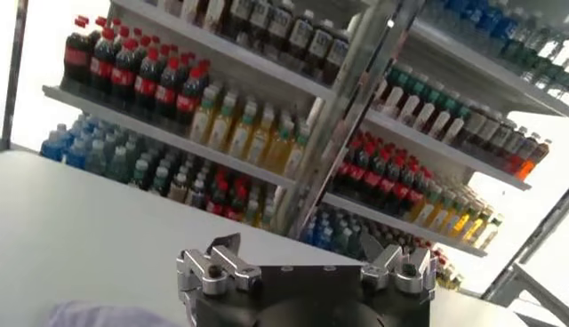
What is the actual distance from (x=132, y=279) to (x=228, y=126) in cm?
72.6

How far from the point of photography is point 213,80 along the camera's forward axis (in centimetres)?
118.3

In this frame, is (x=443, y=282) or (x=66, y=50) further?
(x=443, y=282)

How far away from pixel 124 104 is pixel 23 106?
857 millimetres

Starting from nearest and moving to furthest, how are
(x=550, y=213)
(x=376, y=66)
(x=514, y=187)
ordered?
(x=376, y=66), (x=550, y=213), (x=514, y=187)

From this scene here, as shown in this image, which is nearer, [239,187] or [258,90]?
[239,187]

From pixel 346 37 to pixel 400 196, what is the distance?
65.1 centimetres

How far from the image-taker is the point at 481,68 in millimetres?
1109

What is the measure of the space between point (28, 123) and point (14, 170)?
1.323 metres

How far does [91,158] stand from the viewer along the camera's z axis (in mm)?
1018

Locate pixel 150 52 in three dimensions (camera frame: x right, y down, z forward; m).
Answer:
(-0.441, -0.380, 0.961)

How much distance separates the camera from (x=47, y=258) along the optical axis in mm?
344

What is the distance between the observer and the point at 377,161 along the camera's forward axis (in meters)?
1.152

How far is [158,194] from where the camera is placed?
107.7 centimetres

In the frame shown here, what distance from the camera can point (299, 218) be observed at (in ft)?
3.492

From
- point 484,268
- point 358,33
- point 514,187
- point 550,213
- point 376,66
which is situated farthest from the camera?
point 484,268

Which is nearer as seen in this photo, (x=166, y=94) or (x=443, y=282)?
(x=166, y=94)

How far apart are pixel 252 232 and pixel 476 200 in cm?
120.9

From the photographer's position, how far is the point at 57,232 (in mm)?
380

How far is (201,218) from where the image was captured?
54.1 cm

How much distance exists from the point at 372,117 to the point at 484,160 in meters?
0.546

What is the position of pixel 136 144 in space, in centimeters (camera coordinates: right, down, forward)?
(-57.0, -9.2, 112.3)

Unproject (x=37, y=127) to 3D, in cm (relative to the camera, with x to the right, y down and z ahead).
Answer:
(-123.5, -20.4, 145.3)
